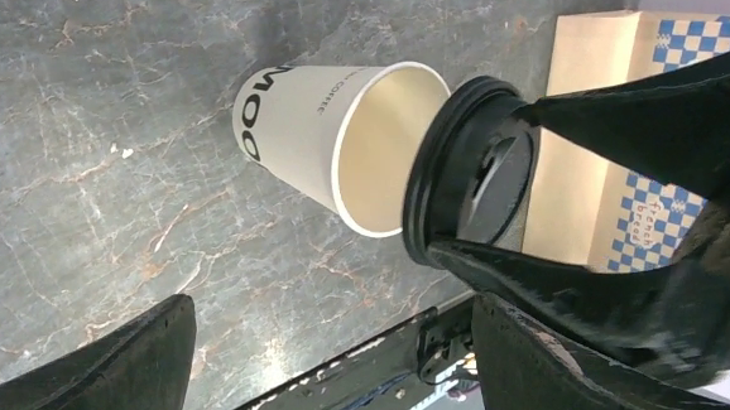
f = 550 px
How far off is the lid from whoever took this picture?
210 mm
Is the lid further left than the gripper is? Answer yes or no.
No
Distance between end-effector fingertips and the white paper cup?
123 mm
